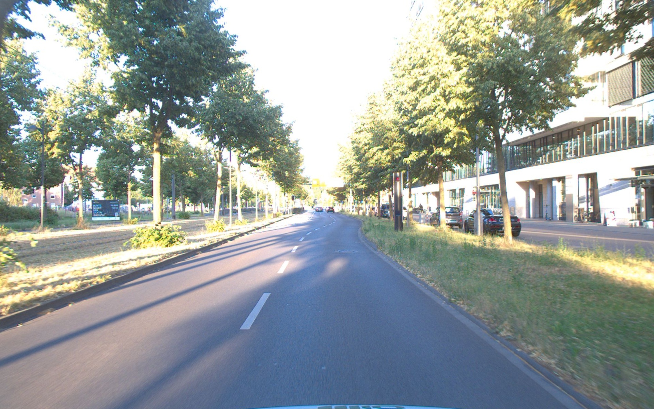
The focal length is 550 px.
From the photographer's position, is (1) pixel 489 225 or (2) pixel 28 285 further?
(1) pixel 489 225

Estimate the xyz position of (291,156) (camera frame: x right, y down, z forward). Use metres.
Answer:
(-4.45, -4.60, 59.93)

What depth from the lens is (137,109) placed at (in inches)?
630

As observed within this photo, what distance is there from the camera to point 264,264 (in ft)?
50.3

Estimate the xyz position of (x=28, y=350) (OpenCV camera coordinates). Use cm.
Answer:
(-335, 156, 607)

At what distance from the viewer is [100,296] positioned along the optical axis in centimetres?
965

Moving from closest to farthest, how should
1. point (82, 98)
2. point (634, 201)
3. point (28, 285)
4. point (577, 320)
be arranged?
point (577, 320), point (28, 285), point (634, 201), point (82, 98)

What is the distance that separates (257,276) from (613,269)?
26.1ft

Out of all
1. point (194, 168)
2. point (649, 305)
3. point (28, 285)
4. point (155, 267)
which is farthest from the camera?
point (194, 168)

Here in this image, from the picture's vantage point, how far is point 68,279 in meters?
10.5

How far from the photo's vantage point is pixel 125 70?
651 inches

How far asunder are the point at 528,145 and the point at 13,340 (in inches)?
1990

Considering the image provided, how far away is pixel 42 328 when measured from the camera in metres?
7.23

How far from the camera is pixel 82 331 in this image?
6.94m

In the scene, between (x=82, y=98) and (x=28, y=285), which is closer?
(x=28, y=285)

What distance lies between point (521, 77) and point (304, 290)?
10.8 metres

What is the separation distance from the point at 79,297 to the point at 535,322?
23.0ft

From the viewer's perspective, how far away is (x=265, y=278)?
12.4 m

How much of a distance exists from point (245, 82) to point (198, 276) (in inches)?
736

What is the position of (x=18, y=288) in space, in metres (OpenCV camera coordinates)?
(-5.33, 1.42, 9.34)

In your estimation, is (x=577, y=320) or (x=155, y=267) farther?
(x=155, y=267)

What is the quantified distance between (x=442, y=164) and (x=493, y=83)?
13.5 meters

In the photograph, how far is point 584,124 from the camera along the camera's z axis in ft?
132
